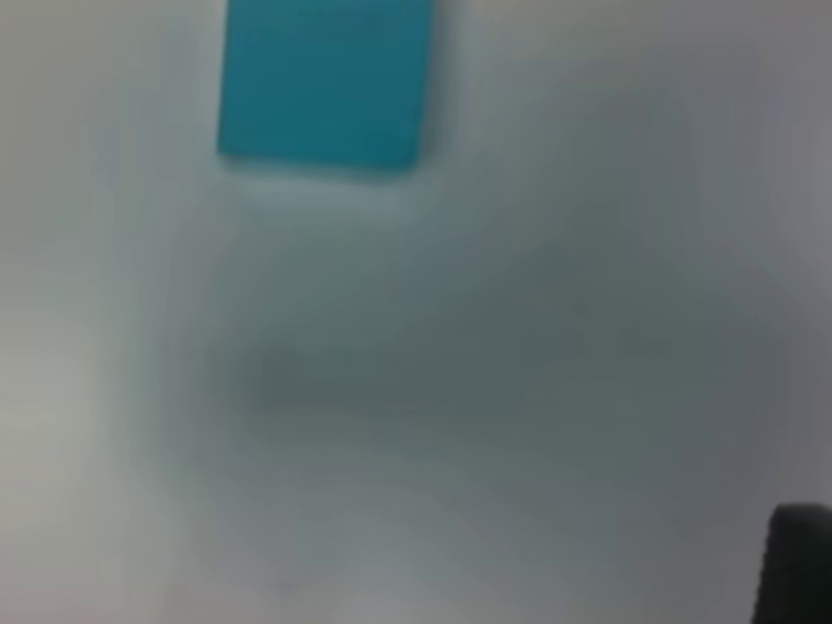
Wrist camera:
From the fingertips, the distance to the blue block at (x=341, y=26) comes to 12.6 cm.
